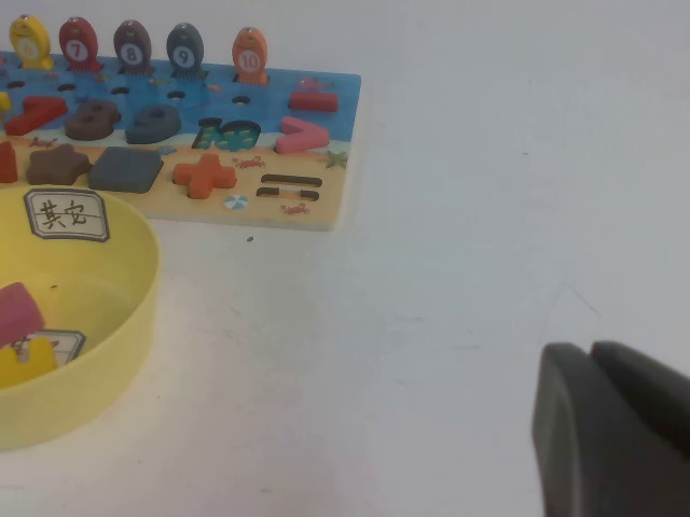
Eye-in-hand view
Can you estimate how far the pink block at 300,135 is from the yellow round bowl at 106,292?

16.1 cm

